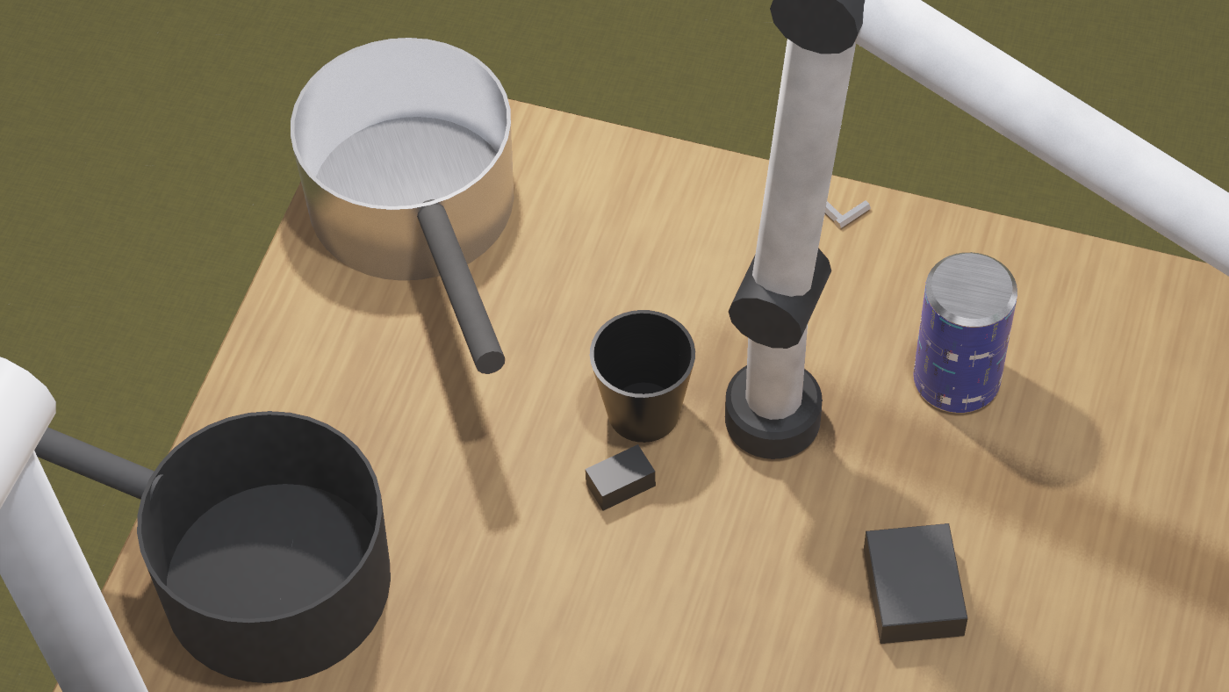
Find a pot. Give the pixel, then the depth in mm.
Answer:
[255, 540], 1873 mm

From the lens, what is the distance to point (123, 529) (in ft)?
8.581

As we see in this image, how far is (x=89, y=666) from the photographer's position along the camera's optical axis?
4.712 ft

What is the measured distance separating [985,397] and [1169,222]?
1.406 feet

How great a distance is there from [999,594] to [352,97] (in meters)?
0.651

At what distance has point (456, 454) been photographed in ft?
6.287

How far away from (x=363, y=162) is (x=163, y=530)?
383 mm

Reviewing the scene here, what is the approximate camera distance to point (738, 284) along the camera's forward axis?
199.9cm

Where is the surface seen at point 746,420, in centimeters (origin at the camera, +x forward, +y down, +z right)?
(188.7, 5.5, 9.7)

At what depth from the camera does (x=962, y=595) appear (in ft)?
5.937

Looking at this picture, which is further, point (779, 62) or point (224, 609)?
point (779, 62)

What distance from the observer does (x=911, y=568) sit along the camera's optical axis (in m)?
1.823

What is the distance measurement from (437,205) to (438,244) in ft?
0.140

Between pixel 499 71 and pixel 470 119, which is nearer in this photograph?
pixel 470 119

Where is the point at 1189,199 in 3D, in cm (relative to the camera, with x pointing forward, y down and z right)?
(149.7, -8.5, 33.6)

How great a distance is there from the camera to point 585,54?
296.0 cm

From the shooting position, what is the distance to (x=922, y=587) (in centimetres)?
181.4

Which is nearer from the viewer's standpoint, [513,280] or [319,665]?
[319,665]

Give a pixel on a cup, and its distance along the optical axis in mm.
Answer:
(643, 372), 1936 mm
